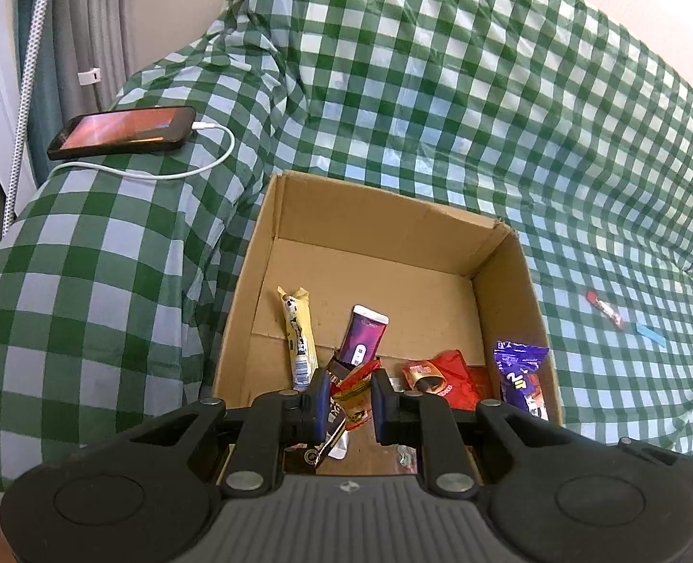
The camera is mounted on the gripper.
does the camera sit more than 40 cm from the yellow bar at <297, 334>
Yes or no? no
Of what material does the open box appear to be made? Brown cardboard
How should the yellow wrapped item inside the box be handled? It should be gripped gently around its middle so that the wrapper and its contents are not crushed.
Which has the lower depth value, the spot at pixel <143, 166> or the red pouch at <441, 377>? the spot at pixel <143, 166>
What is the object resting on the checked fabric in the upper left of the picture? A mobile phone
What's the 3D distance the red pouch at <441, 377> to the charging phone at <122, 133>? roughly 41 cm
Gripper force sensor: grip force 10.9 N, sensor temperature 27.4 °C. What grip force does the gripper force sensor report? 10.9 N
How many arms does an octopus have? An octopus has eight arms.
